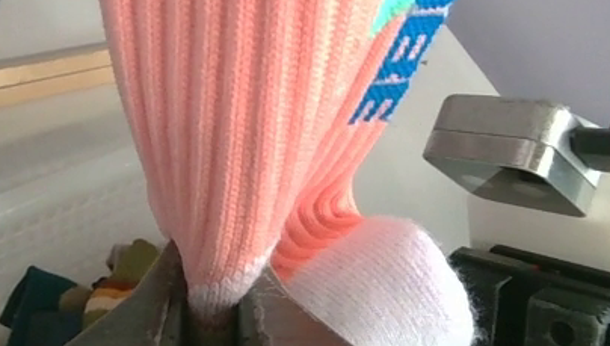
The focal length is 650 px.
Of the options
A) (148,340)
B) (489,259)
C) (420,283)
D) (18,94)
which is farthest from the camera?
(18,94)

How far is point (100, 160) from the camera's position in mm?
360

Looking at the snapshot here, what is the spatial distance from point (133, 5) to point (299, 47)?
0.076 ft

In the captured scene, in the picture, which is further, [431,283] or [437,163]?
[437,163]

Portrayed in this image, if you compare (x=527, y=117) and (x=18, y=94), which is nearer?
(x=527, y=117)

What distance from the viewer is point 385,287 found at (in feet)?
0.478

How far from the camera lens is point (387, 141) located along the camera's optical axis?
659 millimetres

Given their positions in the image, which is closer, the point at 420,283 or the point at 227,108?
the point at 227,108

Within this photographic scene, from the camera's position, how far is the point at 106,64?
0.492 m

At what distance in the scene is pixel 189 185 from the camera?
0.097m

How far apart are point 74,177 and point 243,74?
0.931ft

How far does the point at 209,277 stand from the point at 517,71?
2.600 feet

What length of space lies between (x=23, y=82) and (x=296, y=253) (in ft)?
1.201

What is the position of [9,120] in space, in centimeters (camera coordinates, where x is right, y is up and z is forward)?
(-21.9, 3.9, 45.7)

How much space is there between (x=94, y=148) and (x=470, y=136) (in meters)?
0.346

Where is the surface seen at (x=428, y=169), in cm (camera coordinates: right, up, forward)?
(11.9, 0.3, 66.6)

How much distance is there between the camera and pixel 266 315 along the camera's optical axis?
0.097m

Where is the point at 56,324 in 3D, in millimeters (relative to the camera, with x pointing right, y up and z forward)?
(-137, -84, 343)

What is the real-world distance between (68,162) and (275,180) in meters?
0.405

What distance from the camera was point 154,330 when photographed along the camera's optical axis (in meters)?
0.089

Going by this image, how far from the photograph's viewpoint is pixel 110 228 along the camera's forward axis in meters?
0.398

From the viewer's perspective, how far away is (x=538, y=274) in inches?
8.74

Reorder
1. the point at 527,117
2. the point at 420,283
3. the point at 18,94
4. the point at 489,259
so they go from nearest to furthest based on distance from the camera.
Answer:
the point at 420,283, the point at 527,117, the point at 489,259, the point at 18,94
